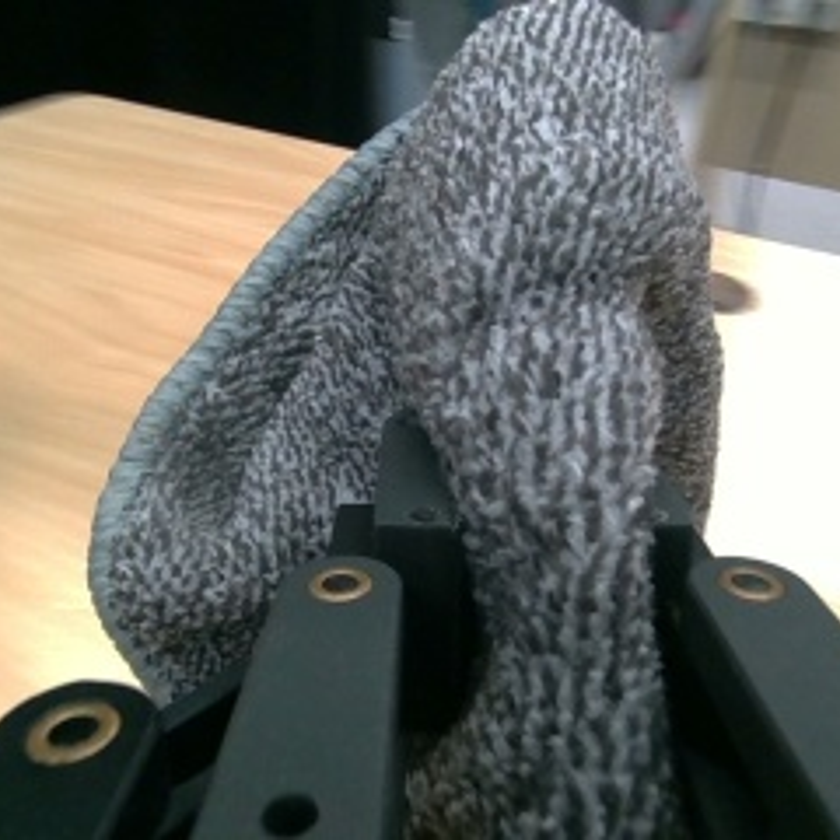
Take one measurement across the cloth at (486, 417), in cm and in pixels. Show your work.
Physical size ≈ 8.8 cm
Endpoints: (166, 380), (715, 444)
Size in pixels = sqrt((715 - 166)^2 + (444 - 380)^2) = 553 px
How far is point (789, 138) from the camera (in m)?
1.420
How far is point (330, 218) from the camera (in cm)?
11.4
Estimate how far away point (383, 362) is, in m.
0.109
